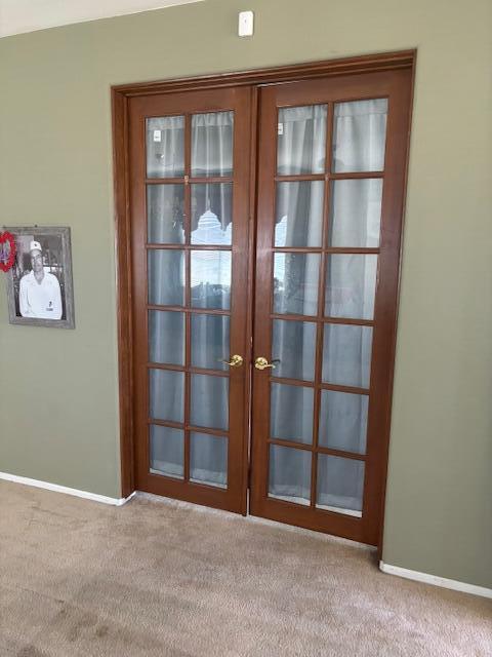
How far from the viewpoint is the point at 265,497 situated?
268cm

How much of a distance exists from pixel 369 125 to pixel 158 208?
1.19 meters

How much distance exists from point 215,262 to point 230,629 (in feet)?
5.66

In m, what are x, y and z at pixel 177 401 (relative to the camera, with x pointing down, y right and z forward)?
(0.44, -0.41, 2.79)

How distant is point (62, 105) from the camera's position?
8.42 feet

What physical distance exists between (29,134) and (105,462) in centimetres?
195

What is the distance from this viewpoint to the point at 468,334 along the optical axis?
2.03 m

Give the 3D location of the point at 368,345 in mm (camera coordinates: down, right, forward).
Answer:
(85, 614, 2348)

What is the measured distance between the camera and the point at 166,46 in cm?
233

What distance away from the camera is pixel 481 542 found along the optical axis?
2.12 m

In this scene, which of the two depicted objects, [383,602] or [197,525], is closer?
[383,602]

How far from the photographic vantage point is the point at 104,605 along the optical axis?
2.04 m

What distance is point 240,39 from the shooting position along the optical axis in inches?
86.7

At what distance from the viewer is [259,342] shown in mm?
2551

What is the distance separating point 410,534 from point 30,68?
3143 mm

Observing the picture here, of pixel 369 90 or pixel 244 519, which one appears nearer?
pixel 369 90

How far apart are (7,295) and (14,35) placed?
4.77 ft

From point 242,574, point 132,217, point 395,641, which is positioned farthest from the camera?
point 132,217

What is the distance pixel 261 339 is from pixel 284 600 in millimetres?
1242

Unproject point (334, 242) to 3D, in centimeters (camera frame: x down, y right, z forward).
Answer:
(-43, 44, 234)

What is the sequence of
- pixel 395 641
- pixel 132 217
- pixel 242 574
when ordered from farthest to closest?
pixel 132 217
pixel 242 574
pixel 395 641

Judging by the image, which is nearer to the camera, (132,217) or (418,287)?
(418,287)

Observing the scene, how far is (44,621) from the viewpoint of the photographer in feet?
6.40
